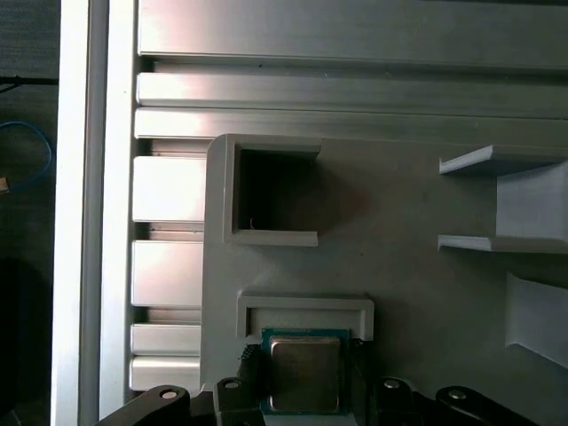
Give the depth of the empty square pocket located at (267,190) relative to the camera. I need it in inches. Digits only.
6.3
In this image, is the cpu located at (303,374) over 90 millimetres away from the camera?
yes
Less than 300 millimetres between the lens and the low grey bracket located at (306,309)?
yes
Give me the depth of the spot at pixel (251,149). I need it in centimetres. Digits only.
12.5
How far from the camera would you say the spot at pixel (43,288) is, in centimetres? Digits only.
100.4
